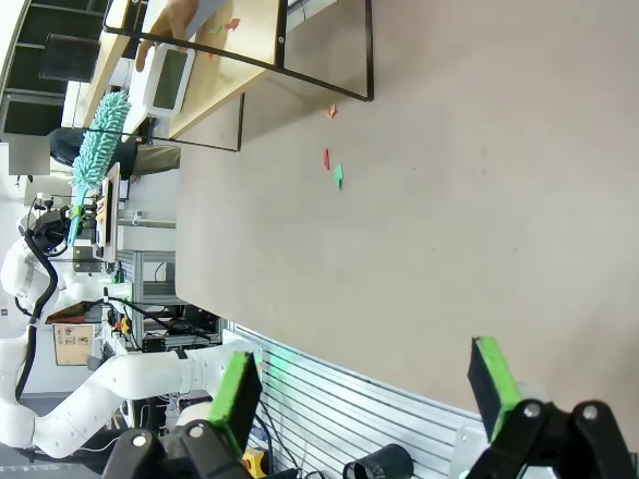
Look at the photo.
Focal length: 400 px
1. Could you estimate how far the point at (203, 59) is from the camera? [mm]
608 mm
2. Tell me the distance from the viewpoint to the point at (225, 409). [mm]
103 mm
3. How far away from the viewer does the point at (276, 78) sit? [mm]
744 mm
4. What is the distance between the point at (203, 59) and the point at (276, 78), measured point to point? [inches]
7 in
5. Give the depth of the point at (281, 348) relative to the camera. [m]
0.91 m
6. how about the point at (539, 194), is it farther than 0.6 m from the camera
No
